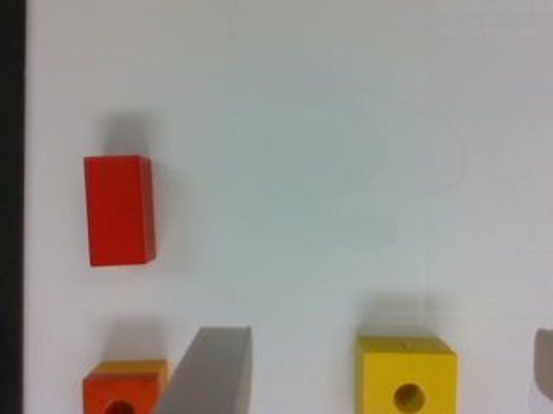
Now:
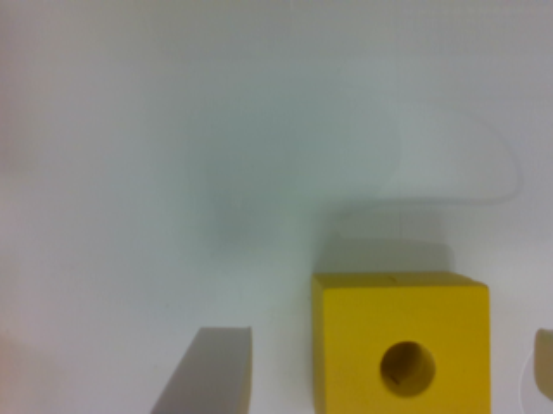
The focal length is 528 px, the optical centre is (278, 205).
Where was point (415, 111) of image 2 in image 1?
[422, 242]
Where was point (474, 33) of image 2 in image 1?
[459, 197]
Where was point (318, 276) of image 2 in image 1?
[360, 339]
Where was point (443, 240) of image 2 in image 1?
[436, 320]
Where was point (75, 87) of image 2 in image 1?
[223, 222]
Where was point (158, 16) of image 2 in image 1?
[271, 183]
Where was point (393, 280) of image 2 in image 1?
[404, 346]
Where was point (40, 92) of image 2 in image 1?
[203, 225]
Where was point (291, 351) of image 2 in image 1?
[342, 381]
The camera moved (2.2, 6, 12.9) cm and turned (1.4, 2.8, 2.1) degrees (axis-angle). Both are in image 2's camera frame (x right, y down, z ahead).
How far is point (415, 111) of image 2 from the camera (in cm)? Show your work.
In image 1: (422, 242)
Lens distortion: small
Corrected for the turn = (422, 242) rotated by (-1.4, -2.8, -2.1) degrees = (396, 250)
Disparity in y = 250 - 111 = 139 px
Pixels from centre = 250 - 205 = 45 px
Depth = (focal length * move down - pixels from centre * move ahead) / disparity = (528 * 6 - 45 * 12.9) / 139 = (3168 - 580.5) / 139 = 2587.5 / 139 = 18.6 cm
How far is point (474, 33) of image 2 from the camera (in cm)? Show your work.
In image 1: (459, 197)
Lens distortion: small
Corrected for the turn = (459, 197) rotated by (-1.4, -2.8, -2.1) degrees = (430, 204)
Disparity in y = 204 - 33 = 171 px
Pixels from centre = 204 - 205 = -1 px
Depth = (focal length * move down - pixels from centre * move ahead) / disparity = (528 * 6 - (-1) * 12.9) / 171 = (3168 - (-12.9)) / 171 = 3180.9 / 171 = 18.6 cm
